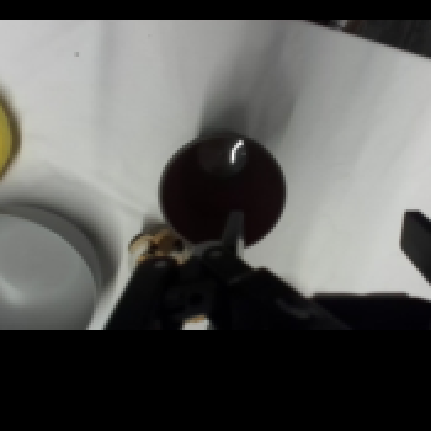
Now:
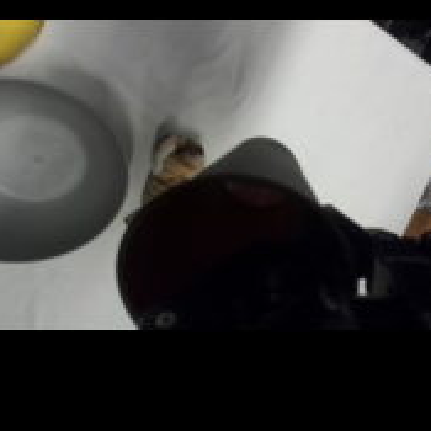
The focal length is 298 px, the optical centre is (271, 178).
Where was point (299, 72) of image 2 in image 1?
[301, 133]
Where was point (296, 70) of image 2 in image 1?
[297, 131]
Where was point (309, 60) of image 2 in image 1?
[312, 116]
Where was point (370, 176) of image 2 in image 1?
hidden
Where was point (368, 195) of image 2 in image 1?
hidden
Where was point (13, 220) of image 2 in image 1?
[22, 316]
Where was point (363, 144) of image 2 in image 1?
[411, 202]
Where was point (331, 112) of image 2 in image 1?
[355, 170]
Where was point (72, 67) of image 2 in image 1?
[52, 175]
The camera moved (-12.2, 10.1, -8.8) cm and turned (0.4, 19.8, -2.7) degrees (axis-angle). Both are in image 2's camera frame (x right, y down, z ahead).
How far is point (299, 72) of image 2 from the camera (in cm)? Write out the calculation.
Match in image 1: (301, 133)
Lens distortion: small
Without the rotation = (301, 133) rotated by (-0.4, -19.8, 2.7) degrees = (199, 133)
Disparity in x = 199 - 299 = -100 px
Pixels from centre = 199 - 271 = -72 px
Depth = (focal length · move right - pixels from centre · move ahead) / disparity = (298 · (-12.2) - (-72) · (-8.8)) / (-100) = (-3635.6 - 633.6) / (-100) = -4269.2 / (-100) = 42.7 cm
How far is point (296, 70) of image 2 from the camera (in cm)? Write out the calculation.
Match in image 1: (297, 131)
Lens distortion: small
Without the rotation = (297, 131) rotated by (-0.4, -19.8, 2.7) degrees = (195, 131)
Disparity in x = 195 - 296 = -101 px
Pixels from centre = 195 - 271 = -76 px
Depth = (focal length · move right - pixels from centre · move ahead) / disparity = (298 · (-12.2) - (-76) · (-8.8)) / (-101) = (-3635.6 - 668.8) / (-101) = -4304.4 / (-101) = 42.6 cm
